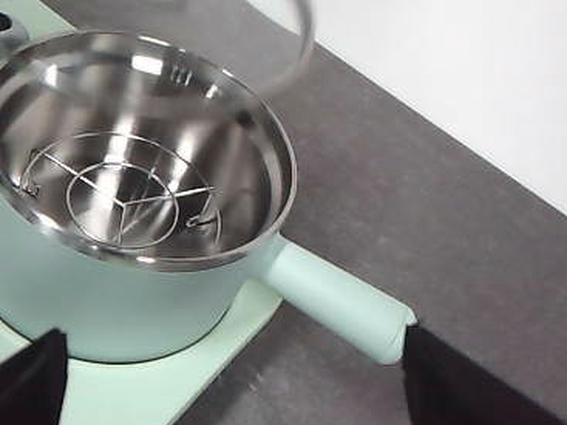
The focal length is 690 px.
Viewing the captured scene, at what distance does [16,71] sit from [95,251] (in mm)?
105

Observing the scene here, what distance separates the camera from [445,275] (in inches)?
22.06

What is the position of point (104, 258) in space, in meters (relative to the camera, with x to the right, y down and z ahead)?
(-0.072, 0.019, 0.277)

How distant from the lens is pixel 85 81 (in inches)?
14.05

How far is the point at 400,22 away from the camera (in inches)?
26.62

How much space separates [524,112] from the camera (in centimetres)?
65.9

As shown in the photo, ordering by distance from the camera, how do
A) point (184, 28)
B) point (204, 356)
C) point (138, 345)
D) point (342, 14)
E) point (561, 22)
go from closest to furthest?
point (138, 345)
point (204, 356)
point (561, 22)
point (184, 28)
point (342, 14)

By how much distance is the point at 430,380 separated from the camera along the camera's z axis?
0.108 meters

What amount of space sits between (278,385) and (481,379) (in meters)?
0.343

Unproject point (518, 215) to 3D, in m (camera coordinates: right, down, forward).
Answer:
(0.212, 0.002, 0.650)

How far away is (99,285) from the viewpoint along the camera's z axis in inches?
11.38

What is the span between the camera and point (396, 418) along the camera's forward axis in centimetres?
45.4

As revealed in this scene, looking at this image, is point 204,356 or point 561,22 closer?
point 204,356

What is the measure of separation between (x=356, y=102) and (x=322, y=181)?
132mm

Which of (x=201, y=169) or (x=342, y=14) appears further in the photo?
(x=342, y=14)

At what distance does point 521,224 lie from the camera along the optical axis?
0.643 meters

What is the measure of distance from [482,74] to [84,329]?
0.480 metres

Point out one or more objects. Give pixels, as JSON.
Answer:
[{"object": "wire rack", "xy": [132, 195]}]
